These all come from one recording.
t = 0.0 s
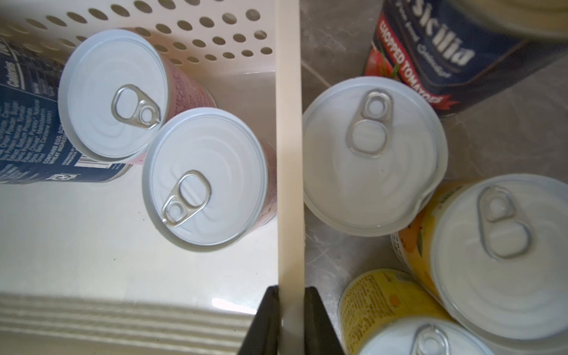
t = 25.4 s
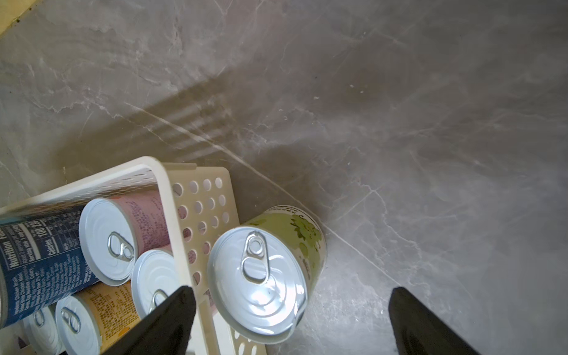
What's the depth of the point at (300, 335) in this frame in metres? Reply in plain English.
Roughly 0.196 metres from the viewpoint.
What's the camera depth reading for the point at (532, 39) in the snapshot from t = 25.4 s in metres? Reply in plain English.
It's roughly 0.124 metres from the lens.
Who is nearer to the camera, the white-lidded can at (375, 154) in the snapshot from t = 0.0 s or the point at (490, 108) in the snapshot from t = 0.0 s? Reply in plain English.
The white-lidded can at (375, 154) in the snapshot from t = 0.0 s, by the look of it.
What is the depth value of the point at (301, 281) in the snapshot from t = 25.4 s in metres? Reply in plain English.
0.126 metres, roughly.
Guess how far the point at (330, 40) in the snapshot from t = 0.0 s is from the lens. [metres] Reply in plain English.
Approximately 0.170 metres.
